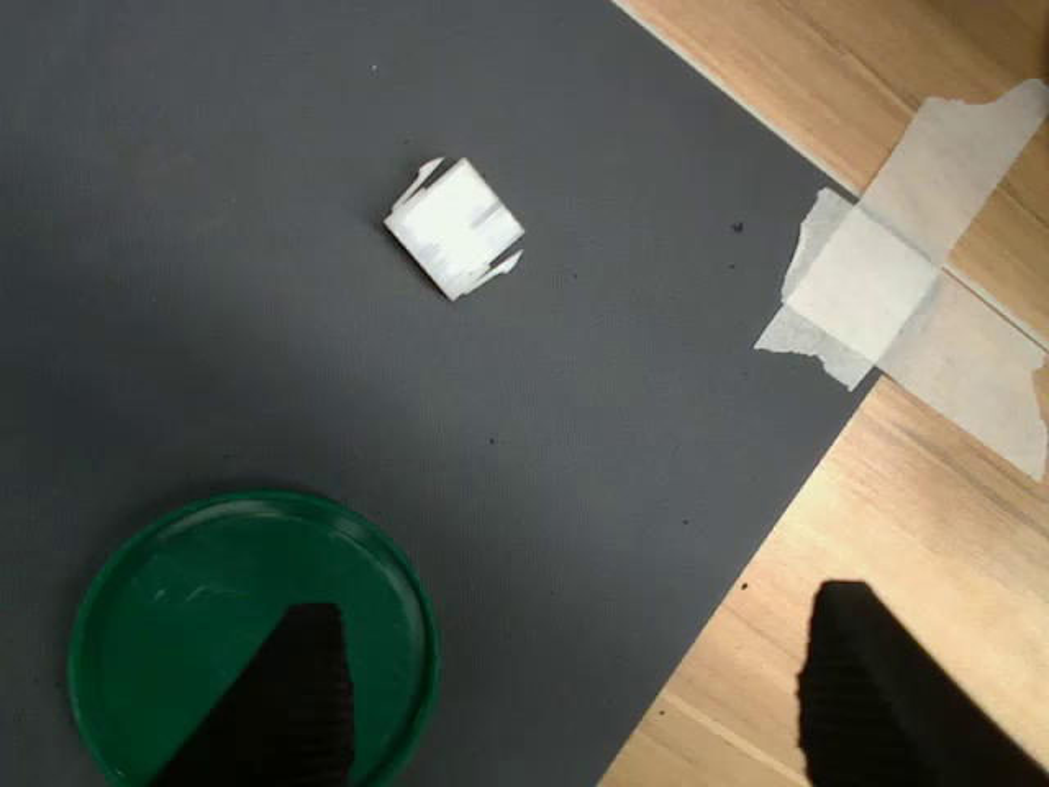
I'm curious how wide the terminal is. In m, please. 0.030 meters
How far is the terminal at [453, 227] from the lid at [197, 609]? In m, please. 0.113 meters
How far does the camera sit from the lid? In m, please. 0.248 meters
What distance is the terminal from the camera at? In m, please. 0.241 meters
